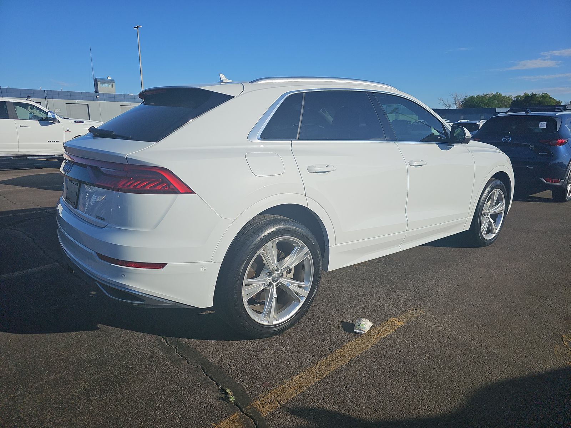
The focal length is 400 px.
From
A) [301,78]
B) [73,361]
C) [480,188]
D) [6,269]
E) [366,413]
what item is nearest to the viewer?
[366,413]

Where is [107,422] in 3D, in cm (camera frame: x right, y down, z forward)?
(-93, 109, 212)

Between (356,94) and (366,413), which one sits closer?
(366,413)

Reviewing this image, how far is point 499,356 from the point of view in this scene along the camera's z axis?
2.77 metres

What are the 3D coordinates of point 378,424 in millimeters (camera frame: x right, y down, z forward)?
(494, 1117, 2141)

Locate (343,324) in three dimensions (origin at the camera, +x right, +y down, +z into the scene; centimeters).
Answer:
(46, 87, 320)

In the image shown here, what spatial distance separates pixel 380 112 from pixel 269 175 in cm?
159

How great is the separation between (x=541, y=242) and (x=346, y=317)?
11.9ft

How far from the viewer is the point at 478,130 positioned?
8.53 meters

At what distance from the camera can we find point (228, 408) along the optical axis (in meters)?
2.24

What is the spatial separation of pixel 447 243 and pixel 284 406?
12.5 ft

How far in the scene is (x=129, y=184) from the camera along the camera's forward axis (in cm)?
242

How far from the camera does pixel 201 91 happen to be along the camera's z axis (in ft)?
9.68

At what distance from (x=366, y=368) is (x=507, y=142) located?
22.6 feet

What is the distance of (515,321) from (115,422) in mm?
2993

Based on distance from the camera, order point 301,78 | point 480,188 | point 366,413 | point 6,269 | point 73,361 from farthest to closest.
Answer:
point 480,188, point 6,269, point 301,78, point 73,361, point 366,413

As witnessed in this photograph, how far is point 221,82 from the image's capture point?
131 inches

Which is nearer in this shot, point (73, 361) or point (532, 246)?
point (73, 361)

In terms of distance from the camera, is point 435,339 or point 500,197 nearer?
point 435,339

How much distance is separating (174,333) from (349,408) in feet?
4.66

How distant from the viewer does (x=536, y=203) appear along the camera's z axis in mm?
8055

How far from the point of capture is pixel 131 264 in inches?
95.5

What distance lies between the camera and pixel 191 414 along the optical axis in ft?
7.18
